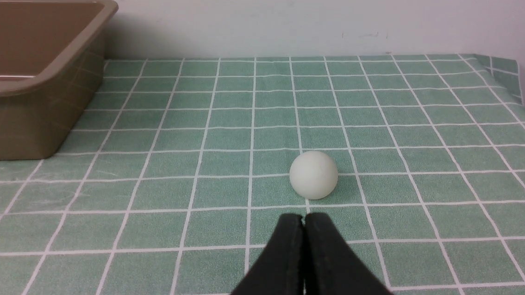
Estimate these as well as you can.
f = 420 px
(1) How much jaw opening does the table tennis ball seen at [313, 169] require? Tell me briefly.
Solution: 4.0 centimetres, roughly.
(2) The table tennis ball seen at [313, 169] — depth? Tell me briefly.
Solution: Roughly 34.0 centimetres.
